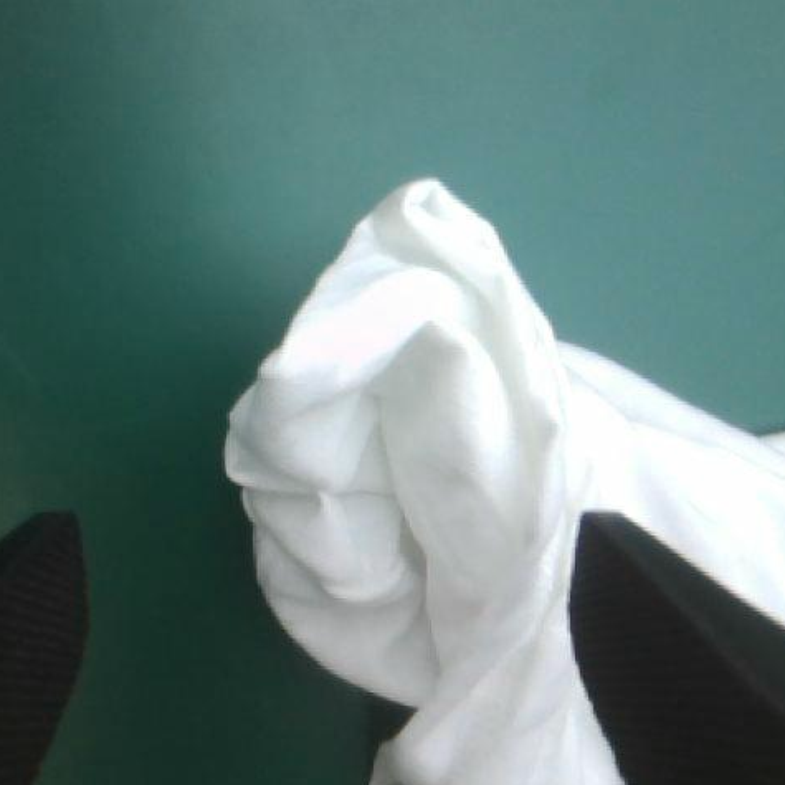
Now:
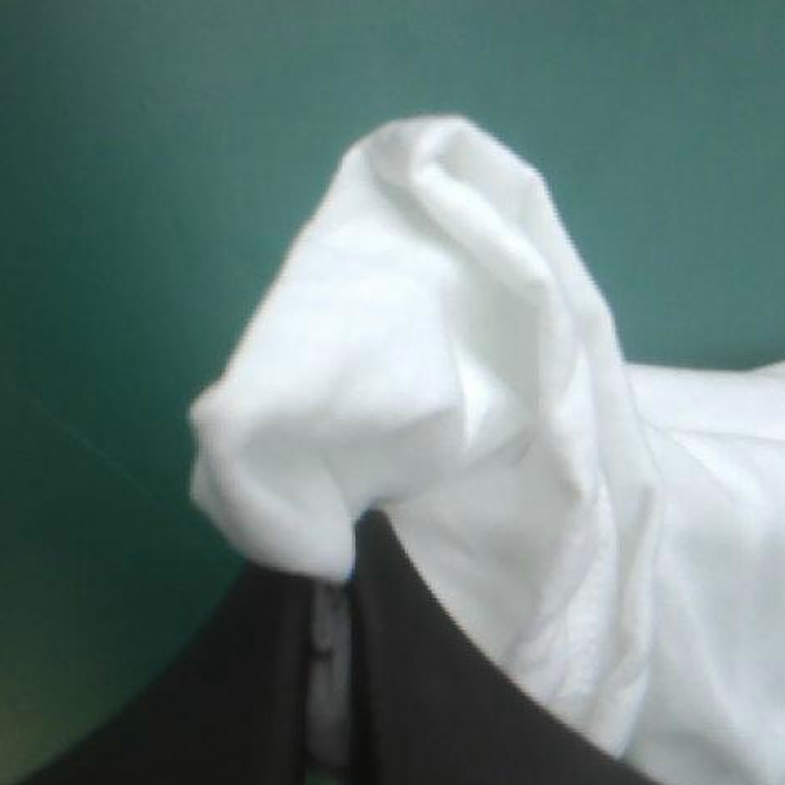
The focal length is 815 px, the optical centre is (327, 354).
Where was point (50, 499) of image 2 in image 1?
out of view
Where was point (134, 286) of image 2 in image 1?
[45, 62]
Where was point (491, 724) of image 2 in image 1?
on the gripper
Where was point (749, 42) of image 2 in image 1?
out of view
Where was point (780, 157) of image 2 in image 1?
out of view
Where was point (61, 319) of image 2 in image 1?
out of view
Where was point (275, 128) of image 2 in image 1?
out of view
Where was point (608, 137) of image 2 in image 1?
out of view
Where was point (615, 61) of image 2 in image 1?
out of view
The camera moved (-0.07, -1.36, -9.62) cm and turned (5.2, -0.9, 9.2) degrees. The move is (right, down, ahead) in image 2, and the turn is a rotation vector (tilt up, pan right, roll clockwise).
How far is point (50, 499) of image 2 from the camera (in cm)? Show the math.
Match in image 1: out of view, so can't triangulate
Depth ≈ 28.3 cm
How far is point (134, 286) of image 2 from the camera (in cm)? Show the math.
Match in image 1: (45, 62)
Lens distortion: small
Without the rotation = (45, 62) rotated by (-5.2, 0.9, -9.2) degrees = (30, 190)
Parallax in x = 30 - 134 = -104 px
Pixels from centre = 30 - 327 = -297 px
Depth = (focal length · move right - pixels from centre · move ahead) / parallax = (815 · (-0.07) - (-297) · (-9.62)) / (-104) = (-57.05 - 2857.14) / (-104) = -2914.19 / (-104) = 28.0 cm
